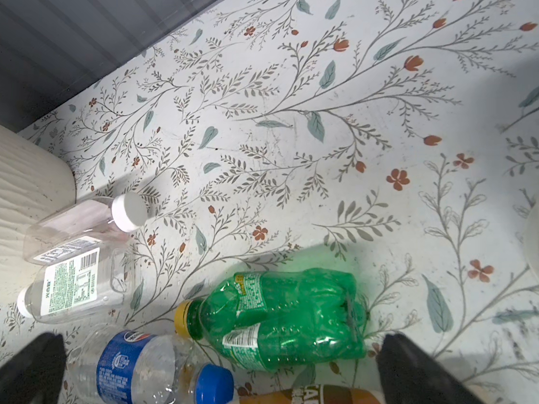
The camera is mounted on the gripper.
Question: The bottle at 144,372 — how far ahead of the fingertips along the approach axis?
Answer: ~9.9 centimeters

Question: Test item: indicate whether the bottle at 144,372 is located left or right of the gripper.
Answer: Left

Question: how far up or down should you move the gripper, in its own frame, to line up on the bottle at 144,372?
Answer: 16.4 centimeters down

